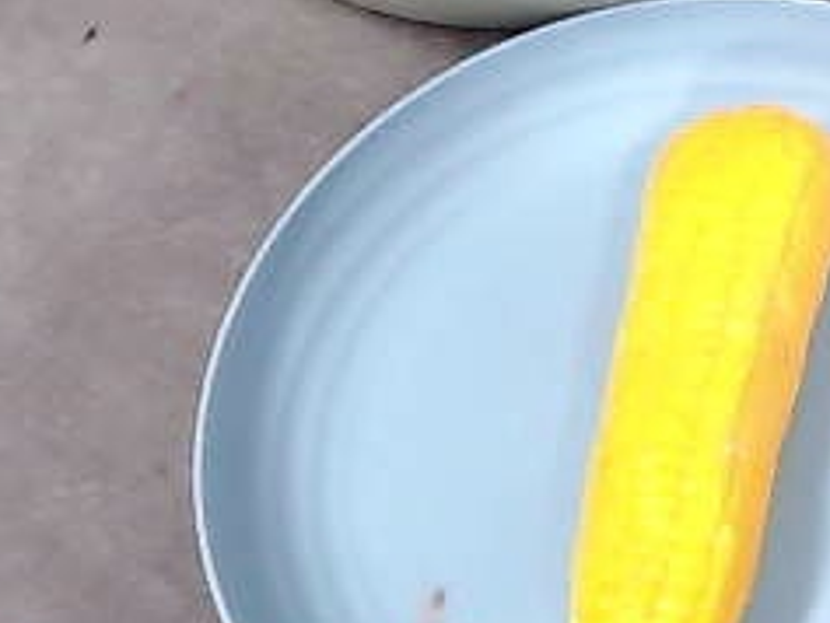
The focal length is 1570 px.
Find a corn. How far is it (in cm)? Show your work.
Pixel: (744, 218)
Endpoints: (607, 397), (782, 433)
Apparent span = √((782 - 607)² + (433 - 397)²) = 179 px
Physical span ≈ 3.5 cm
Depth = focal length × physical span / apparent span = 1570 × 3.5 / 179 = 30.7 cm
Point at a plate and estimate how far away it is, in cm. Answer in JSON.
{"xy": [407, 365], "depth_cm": 36.3}
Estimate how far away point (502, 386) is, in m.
0.35
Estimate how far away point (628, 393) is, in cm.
30.8
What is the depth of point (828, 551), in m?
0.31
